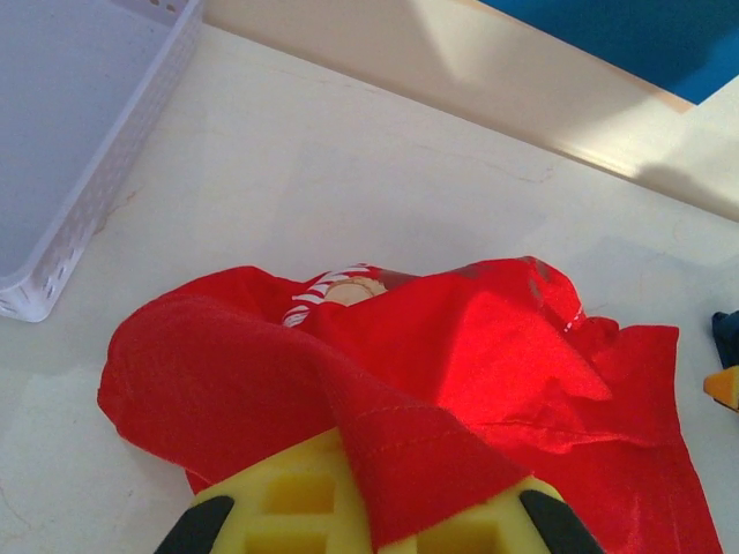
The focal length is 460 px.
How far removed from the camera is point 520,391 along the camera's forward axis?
12.81 inches

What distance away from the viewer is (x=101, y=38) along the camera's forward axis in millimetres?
396

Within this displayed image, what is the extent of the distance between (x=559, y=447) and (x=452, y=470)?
1.086 ft

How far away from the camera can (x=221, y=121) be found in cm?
41.3

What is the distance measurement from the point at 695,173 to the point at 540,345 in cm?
50.7

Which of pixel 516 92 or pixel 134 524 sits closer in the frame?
pixel 134 524

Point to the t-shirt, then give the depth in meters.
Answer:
(462,347), 0.270 meters

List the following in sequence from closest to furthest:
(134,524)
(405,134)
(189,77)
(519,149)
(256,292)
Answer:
1. (134,524)
2. (256,292)
3. (189,77)
4. (405,134)
5. (519,149)

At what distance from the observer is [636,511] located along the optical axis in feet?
1.161

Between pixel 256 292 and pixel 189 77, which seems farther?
pixel 189 77

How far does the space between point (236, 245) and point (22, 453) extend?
19.0cm

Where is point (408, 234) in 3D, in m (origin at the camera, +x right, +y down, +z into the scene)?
(0.037, -0.040, 0.441)

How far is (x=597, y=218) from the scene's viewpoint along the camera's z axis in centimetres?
57.3

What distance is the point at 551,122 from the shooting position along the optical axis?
0.567 m

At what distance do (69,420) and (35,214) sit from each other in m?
0.147

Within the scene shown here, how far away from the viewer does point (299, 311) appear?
299 millimetres

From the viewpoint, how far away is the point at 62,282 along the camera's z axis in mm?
295

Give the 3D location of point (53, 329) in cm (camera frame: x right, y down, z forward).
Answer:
(-20.4, 3.4, 29.0)
